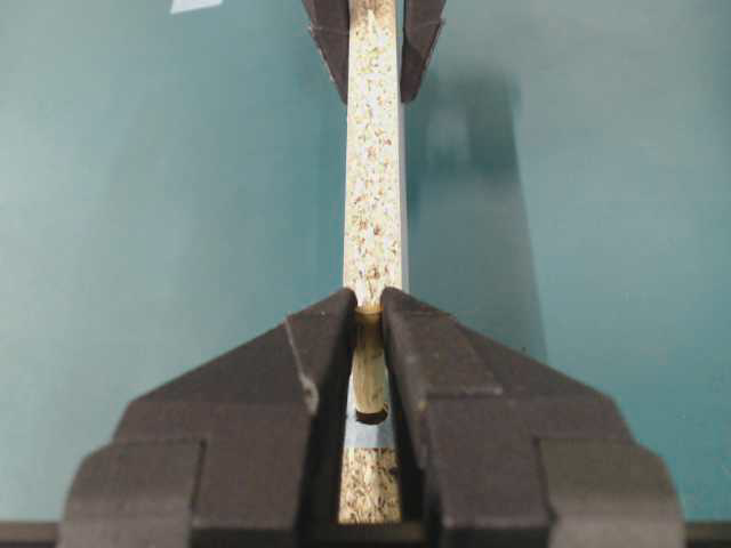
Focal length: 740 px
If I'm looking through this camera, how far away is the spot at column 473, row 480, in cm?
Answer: 7.0 cm, roughly.
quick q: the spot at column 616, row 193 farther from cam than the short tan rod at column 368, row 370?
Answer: Yes
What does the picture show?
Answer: Dark gripper fingers are around a short tan rod by a hole in a speckled, chipboard-like strip, over a teal surface.
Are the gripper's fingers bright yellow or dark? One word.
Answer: Dark
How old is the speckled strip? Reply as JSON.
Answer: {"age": null, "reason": "can't tell from the photo"}
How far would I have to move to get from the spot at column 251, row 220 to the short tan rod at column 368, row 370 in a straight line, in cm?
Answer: Roughly 13.2 cm.
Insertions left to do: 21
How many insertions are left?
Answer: 21 insertions
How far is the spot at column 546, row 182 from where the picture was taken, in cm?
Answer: Somewhere near 27.5 cm.
